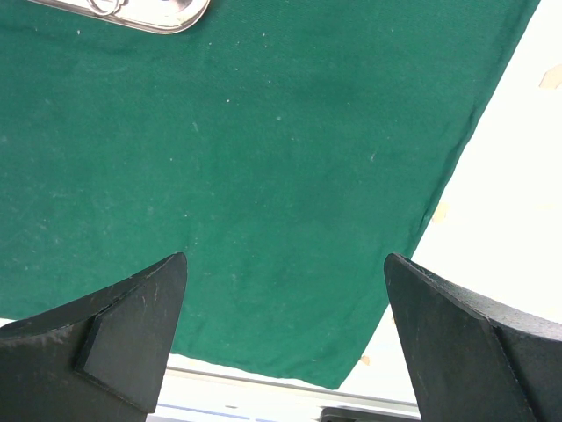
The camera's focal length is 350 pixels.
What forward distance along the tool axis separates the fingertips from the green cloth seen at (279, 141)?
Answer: around 11.7cm
